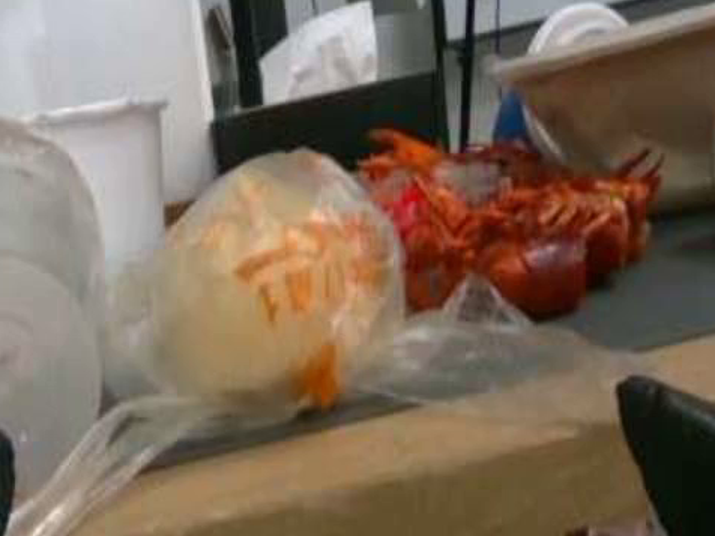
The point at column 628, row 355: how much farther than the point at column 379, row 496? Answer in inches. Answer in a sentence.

Depth difference is 1.2 inches.

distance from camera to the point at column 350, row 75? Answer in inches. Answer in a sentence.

The camera is 30.4 inches from the point at column 350, row 75.

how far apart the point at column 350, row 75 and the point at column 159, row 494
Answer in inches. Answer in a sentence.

My estimate is 24.4 inches.

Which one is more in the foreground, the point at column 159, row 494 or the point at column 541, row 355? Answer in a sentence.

I'd say the point at column 159, row 494.

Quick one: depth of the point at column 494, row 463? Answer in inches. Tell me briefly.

Depth: 7.2 inches.

